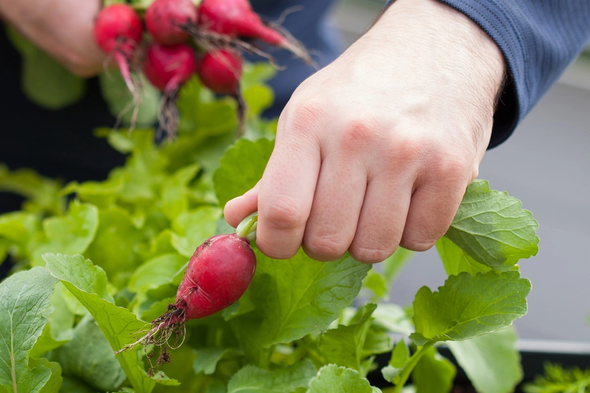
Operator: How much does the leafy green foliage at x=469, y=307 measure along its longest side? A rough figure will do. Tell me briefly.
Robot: About 54 mm.
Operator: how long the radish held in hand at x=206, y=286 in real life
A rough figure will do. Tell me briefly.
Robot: 83 mm end to end.
